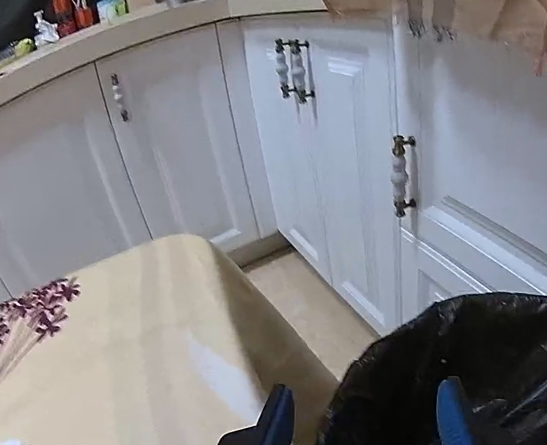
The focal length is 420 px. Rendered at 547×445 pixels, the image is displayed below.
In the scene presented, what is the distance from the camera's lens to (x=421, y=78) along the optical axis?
448mm

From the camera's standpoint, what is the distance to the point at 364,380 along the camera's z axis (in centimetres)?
24.9

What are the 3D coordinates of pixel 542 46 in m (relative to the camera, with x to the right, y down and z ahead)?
(0.169, -0.127, 0.219)

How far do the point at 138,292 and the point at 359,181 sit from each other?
1.636 feet

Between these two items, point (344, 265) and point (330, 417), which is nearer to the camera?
point (330, 417)

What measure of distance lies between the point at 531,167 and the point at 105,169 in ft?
2.986

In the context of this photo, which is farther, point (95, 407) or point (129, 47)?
point (129, 47)

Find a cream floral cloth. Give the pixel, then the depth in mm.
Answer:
(101, 350), 210 mm

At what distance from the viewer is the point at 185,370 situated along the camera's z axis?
0.184m

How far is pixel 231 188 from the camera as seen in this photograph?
113.8cm

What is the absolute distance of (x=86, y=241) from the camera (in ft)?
3.345

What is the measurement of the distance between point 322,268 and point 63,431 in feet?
2.891

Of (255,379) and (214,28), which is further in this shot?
(214,28)

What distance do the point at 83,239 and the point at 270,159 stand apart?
0.528 metres

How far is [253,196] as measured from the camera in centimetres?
117.9

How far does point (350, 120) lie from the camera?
0.632 metres

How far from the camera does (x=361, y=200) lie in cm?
69.5

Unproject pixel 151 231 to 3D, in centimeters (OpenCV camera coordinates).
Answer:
(-32.9, 1.6, 109.4)

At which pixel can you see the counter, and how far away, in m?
(47, 60), 0.775 m
